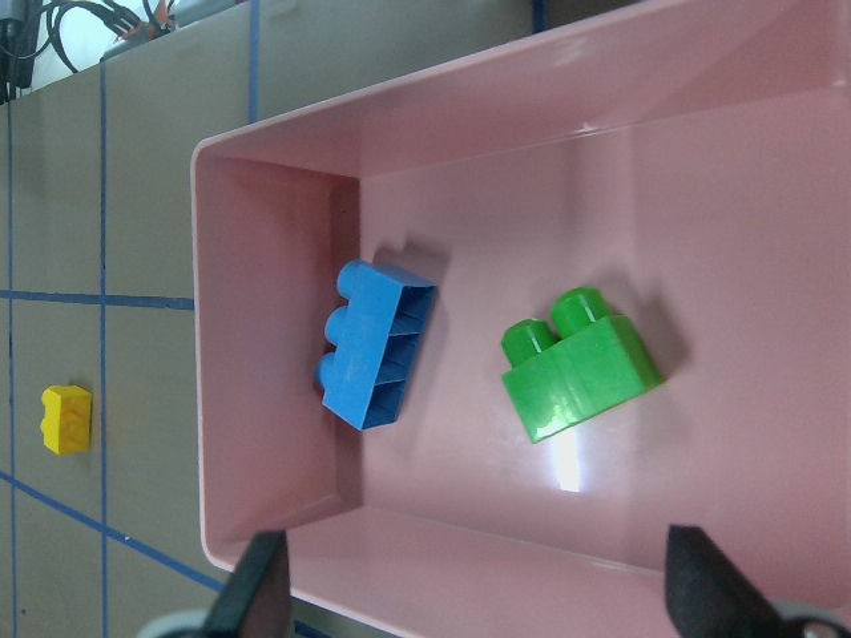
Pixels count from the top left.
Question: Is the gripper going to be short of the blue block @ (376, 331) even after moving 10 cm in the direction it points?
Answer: Yes.

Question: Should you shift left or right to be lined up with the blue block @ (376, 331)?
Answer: Left.

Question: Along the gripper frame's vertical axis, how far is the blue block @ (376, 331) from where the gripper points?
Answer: Up 2.7 cm.

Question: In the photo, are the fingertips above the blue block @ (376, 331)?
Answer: No.

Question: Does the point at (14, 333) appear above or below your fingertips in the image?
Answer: Above.

